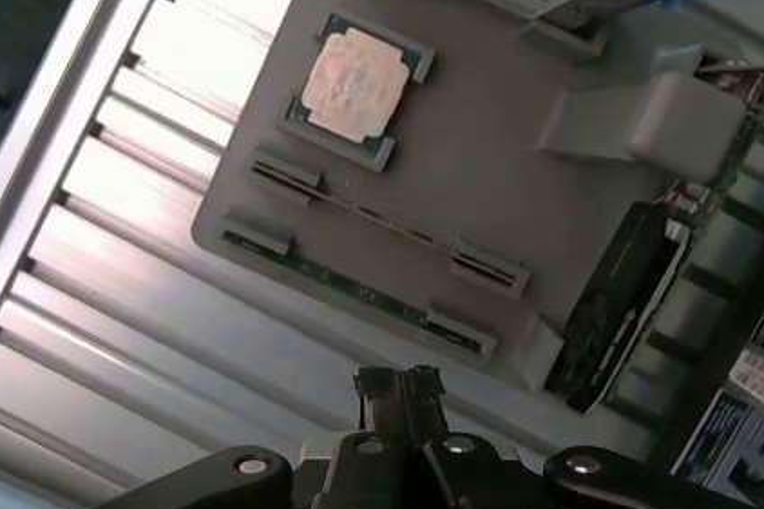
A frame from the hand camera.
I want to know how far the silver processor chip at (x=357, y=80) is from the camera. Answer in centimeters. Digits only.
34.2

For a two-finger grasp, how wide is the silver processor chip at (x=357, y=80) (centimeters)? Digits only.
4.3

